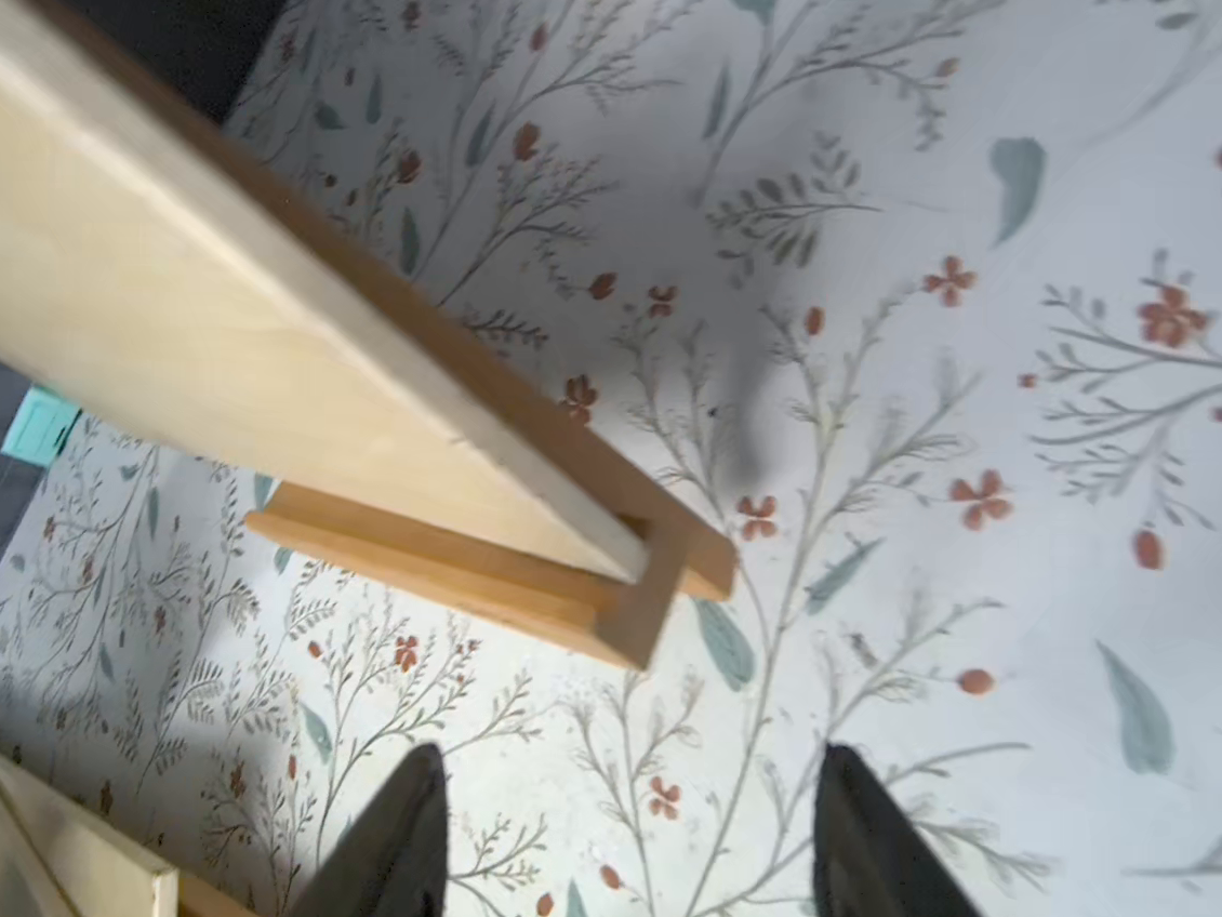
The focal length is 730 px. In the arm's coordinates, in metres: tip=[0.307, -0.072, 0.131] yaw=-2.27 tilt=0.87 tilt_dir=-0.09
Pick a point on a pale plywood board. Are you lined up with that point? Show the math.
Pale plywood board: pixel (119, 885)
Where the gripper would land if lowered vertically: (896, 668)
Gap right in the picture ≈ -0.301 m
Gap up in the picture ≈ -0.100 m
Picture right, in the arm's axes = (cos(yaw), sin(yaw)) = (cos(-2.27), sin(-2.27)) = (-0.644, -0.765)
Picture up, in the arm's axes = (-sin(yaw), cos(yaw)) = (0.765, -0.644)
Move = gap right × picture right + gap up × picture up = -0.301 × (-0.644, -0.765) + (-0.100) × (0.765, -0.644) = (0.117, 0.295) m
Goal = tip + move = (0.307, -0.072) + (0.117, 0.295) = (0.424, 0.223) m
Length of the move = √(0.117² + 0.295²) = 0.317 m
Lined up (within 0.02 m)? 0.317 ≥ 0.02, so no
